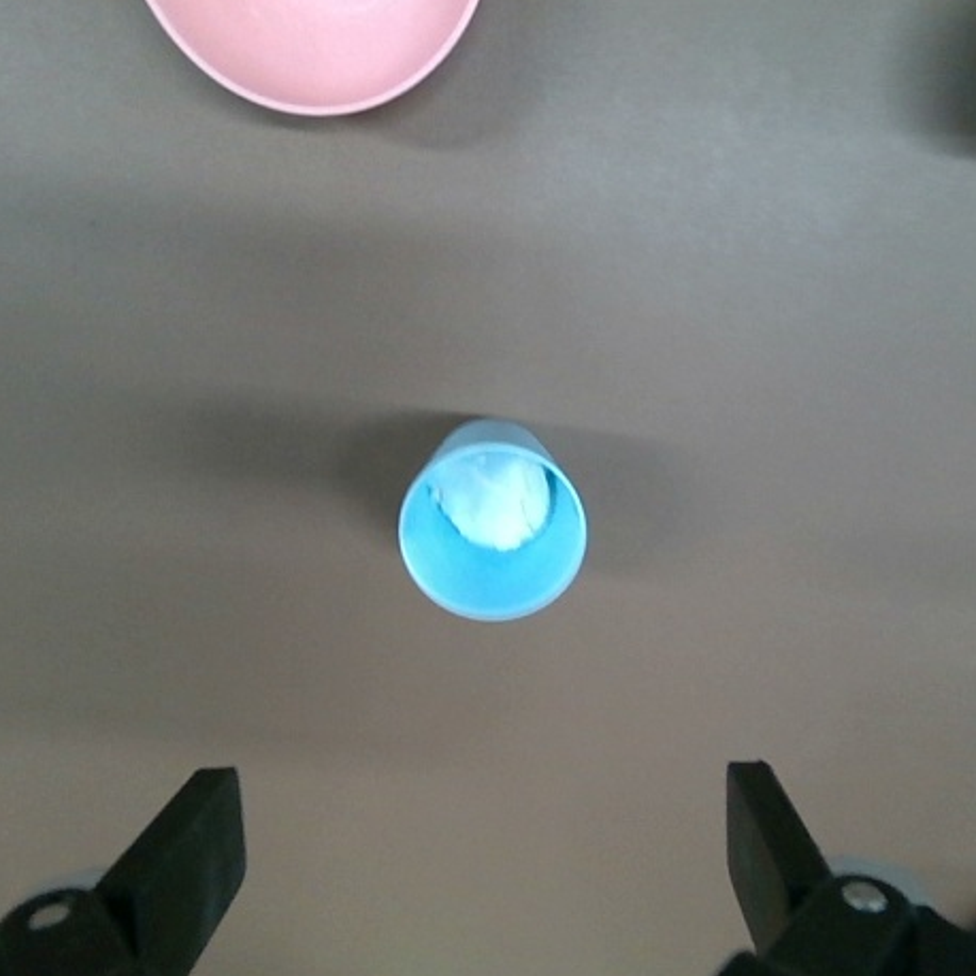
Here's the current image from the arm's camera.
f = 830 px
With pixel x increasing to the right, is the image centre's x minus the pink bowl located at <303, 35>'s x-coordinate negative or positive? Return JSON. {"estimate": "positive"}
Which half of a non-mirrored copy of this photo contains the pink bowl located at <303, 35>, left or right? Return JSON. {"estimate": "left"}
